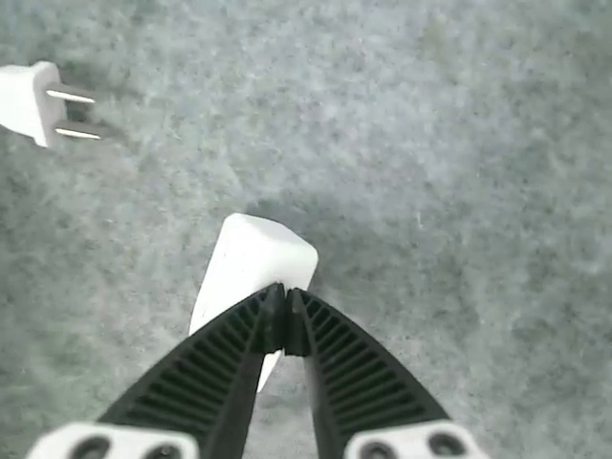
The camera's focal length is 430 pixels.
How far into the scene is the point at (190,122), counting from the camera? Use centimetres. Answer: 15.2 cm
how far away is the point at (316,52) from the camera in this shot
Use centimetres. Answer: 14.8 cm
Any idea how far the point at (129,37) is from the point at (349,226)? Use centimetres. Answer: 10.0 cm
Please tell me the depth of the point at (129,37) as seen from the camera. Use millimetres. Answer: 151 mm
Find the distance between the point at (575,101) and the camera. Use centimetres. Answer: 14.6 cm
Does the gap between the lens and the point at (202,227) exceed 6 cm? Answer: yes
